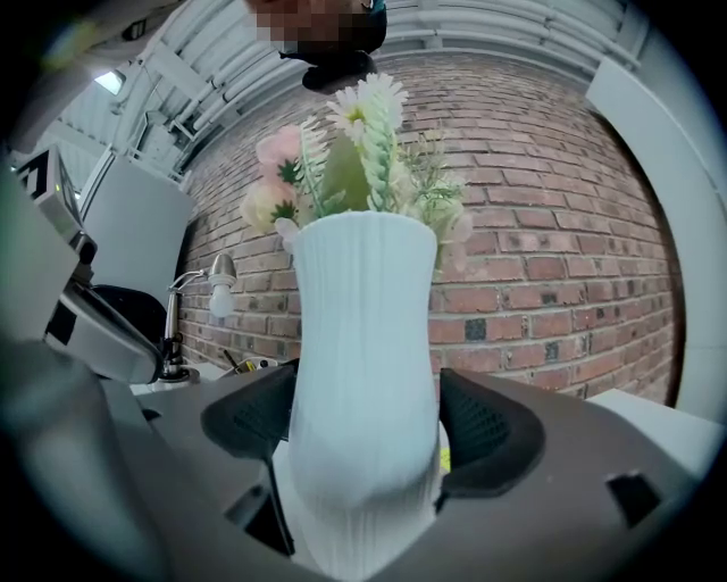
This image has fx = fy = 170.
Tell me the distance from the camera to the spot at <208, 275>.
about 28 cm

Please tell me whether the spot at <504, 238> or the spot at <278, 305> is farther from the camera.
the spot at <278, 305>

What's the as-the-crow-flies distance from the spot at <451, 331> to the spot at <208, 275>?
about 49 cm

Does the gap between the lens and the spot at <415, 300> exceed 3 cm? Answer yes or no.
yes

